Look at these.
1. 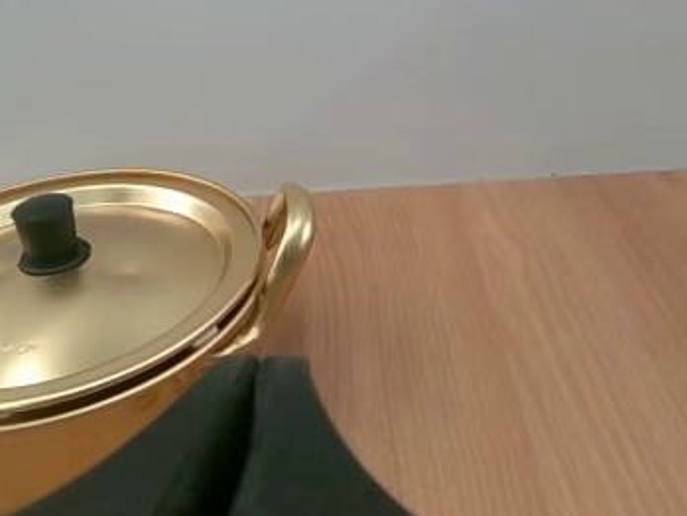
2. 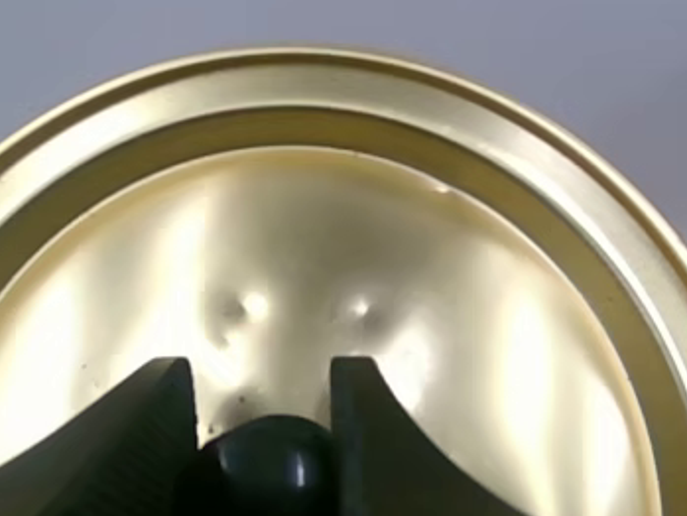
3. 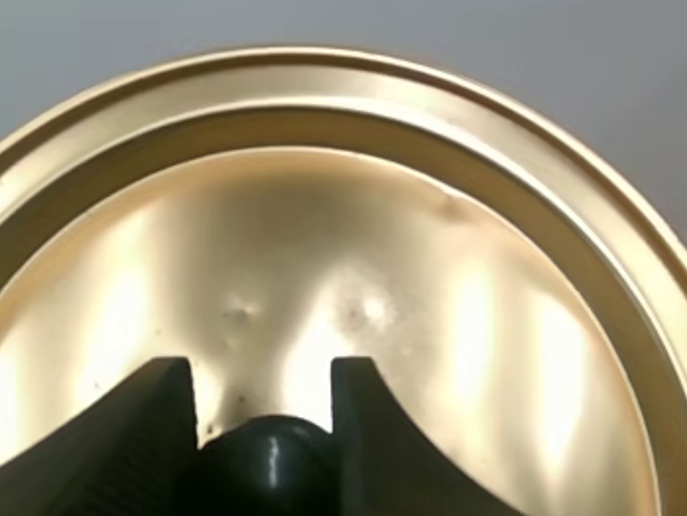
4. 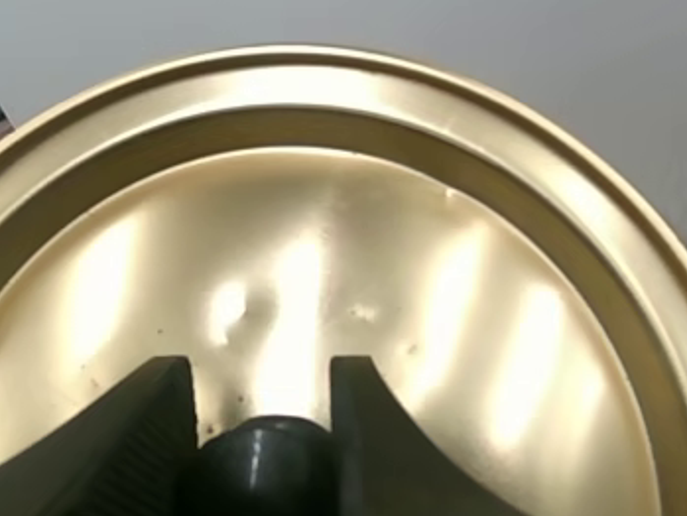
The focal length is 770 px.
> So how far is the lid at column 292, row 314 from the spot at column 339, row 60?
As the crow flies, the lid at column 292, row 314 to the spot at column 339, row 60 is 5.1 cm.
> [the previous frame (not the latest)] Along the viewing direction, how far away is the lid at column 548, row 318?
The distance from the camera to the lid at column 548, row 318 comes out to 15.0 cm.
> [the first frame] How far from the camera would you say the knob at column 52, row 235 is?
The estimated depth of the knob at column 52, row 235 from the camera is 28.8 cm.
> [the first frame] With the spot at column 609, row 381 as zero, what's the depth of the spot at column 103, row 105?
The spot at column 103, row 105 sits deeper in the scene than the spot at column 609, row 381, by 14.1 cm.
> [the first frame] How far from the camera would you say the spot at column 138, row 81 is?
The distance from the camera to the spot at column 138, row 81 comes out to 46.4 cm.
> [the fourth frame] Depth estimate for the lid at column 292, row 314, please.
The camera sees the lid at column 292, row 314 at a depth of 14.6 cm.
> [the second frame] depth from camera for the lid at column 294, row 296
The distance from the camera to the lid at column 294, row 296 comes out to 15.5 cm.
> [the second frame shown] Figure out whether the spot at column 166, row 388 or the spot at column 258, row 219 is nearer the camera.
Of the spot at column 258, row 219 and the spot at column 166, row 388, the lower depth value goes to the spot at column 166, row 388.
